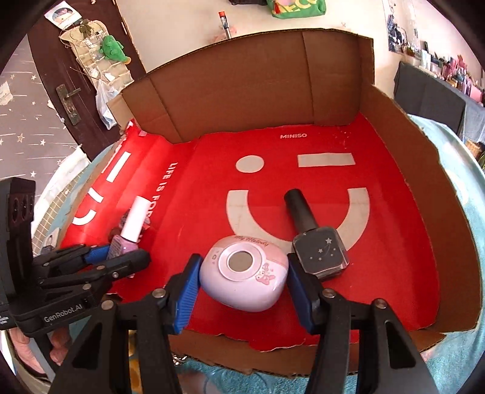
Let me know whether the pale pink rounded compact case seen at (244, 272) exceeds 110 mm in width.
no
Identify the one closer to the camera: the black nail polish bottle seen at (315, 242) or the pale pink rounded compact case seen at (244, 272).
the pale pink rounded compact case
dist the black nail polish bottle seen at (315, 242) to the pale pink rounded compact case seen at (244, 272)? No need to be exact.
about 54 mm
